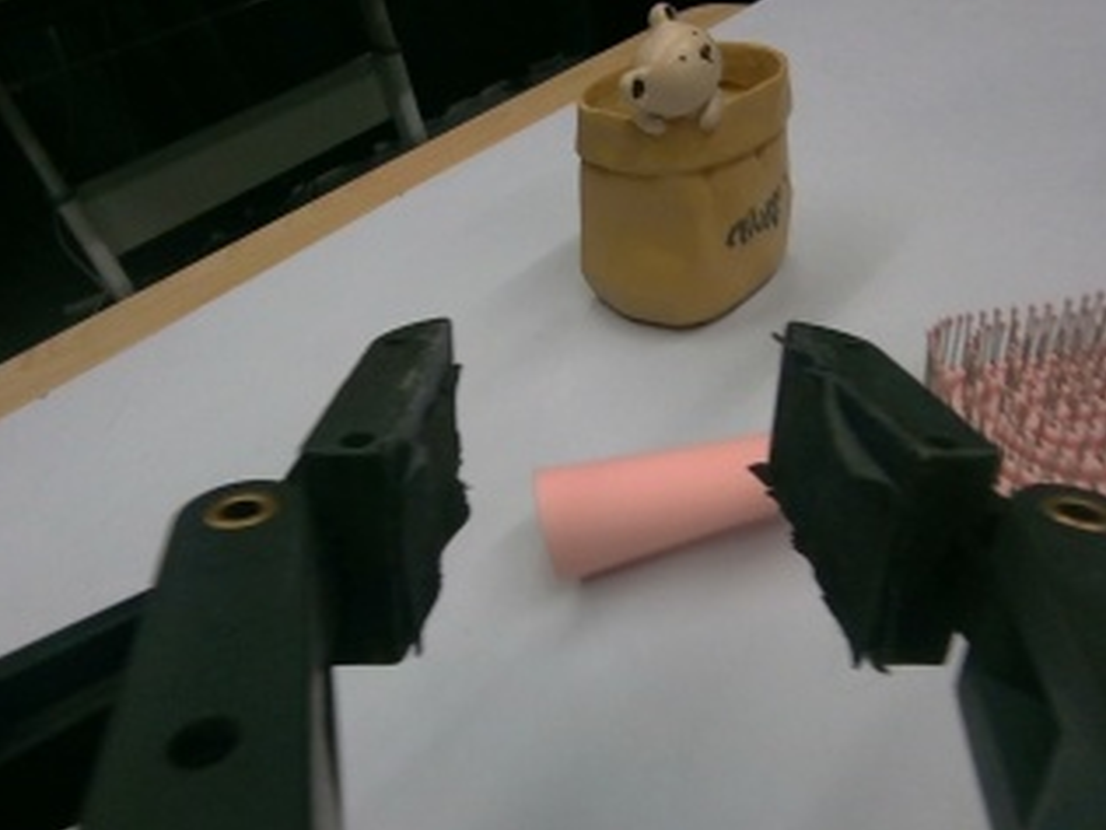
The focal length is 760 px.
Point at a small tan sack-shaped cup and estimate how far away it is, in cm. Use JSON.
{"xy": [687, 194], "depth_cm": 25.0}
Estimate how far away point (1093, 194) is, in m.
0.303
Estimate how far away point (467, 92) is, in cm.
186.0
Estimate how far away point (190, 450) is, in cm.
28.2
